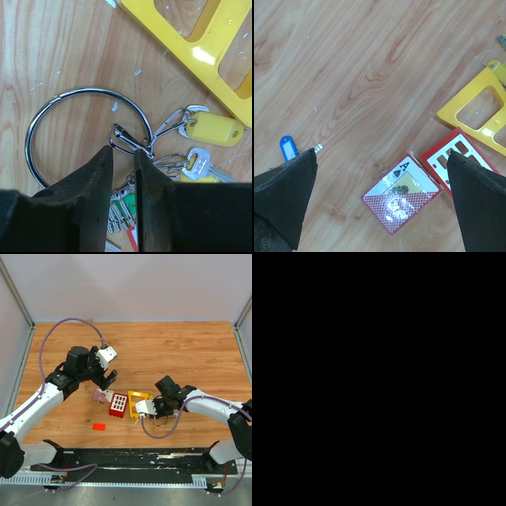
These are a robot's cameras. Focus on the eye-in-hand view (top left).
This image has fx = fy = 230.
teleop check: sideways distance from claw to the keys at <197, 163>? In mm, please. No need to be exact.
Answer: 57 millimeters right.
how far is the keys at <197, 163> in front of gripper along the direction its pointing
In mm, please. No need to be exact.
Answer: 7 millimeters.
